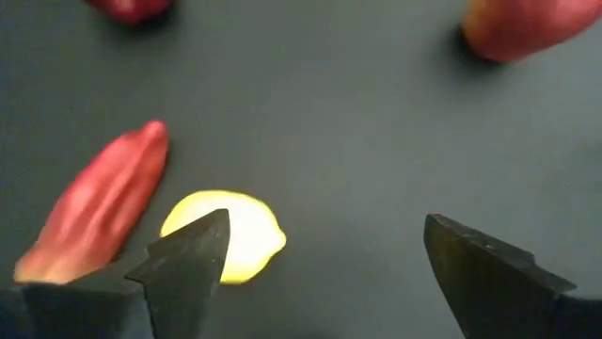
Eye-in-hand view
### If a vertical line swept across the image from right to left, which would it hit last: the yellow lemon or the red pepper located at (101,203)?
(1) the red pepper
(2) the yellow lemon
1

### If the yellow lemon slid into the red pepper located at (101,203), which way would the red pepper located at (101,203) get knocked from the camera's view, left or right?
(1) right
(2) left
2

